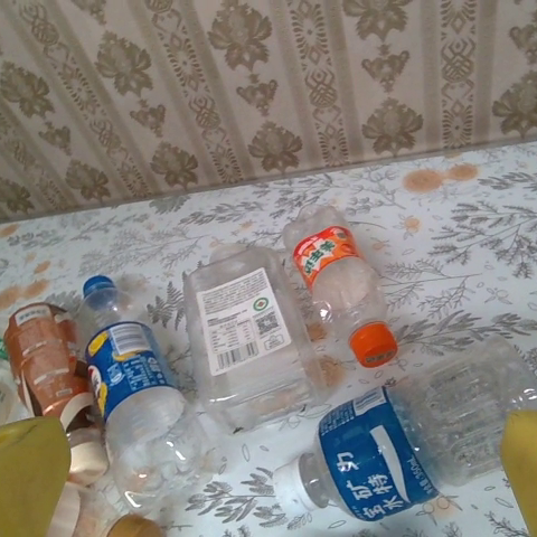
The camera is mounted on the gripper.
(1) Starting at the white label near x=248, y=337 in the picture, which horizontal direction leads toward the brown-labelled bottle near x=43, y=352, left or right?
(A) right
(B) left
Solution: (B)
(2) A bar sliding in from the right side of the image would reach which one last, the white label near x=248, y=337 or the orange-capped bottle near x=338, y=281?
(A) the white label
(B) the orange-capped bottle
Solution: (A)
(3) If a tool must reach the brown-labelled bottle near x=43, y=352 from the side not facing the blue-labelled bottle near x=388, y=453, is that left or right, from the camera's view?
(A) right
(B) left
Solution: (B)
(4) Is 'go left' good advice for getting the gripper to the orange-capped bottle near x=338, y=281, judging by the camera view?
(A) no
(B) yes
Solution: (A)
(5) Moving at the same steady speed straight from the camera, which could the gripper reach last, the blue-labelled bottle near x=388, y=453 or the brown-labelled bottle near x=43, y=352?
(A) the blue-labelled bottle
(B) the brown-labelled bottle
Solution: (B)
